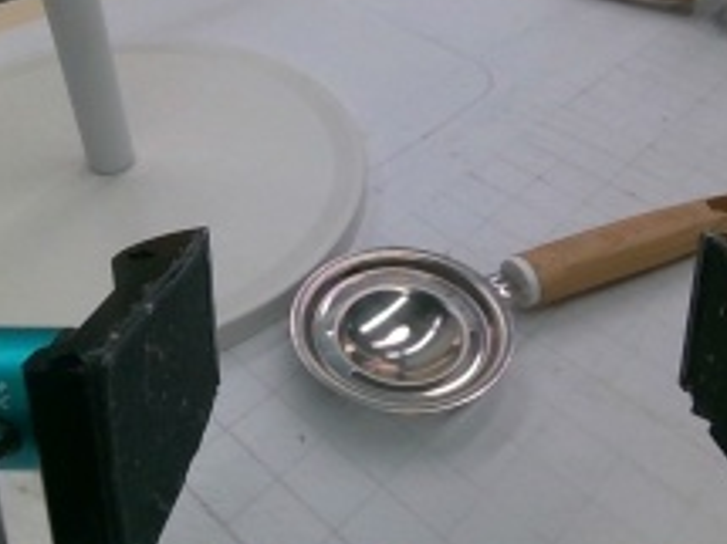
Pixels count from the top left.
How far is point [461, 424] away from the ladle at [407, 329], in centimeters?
I get 3.5 centimeters.
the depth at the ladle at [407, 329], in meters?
Estimated at 0.245 meters.
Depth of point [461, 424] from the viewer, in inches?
9.2 inches.
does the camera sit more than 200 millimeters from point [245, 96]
yes
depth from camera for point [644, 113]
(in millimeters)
Its depth is about 363 millimeters.
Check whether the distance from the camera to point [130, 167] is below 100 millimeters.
no
